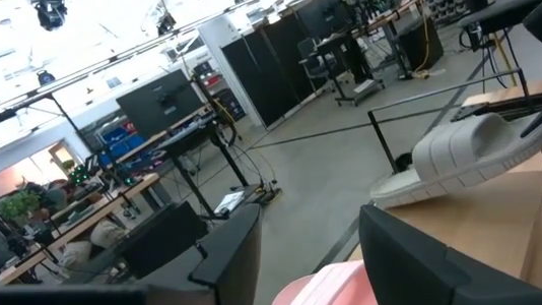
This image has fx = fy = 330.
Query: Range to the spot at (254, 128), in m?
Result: 5.52
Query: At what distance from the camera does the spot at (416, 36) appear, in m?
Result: 3.78
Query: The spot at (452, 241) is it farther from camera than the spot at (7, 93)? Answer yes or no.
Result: No
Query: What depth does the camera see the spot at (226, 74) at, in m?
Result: 5.14
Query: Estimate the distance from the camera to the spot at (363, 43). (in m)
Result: 4.42
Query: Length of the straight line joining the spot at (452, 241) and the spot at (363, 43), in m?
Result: 4.47
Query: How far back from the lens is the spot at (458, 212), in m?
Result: 0.41
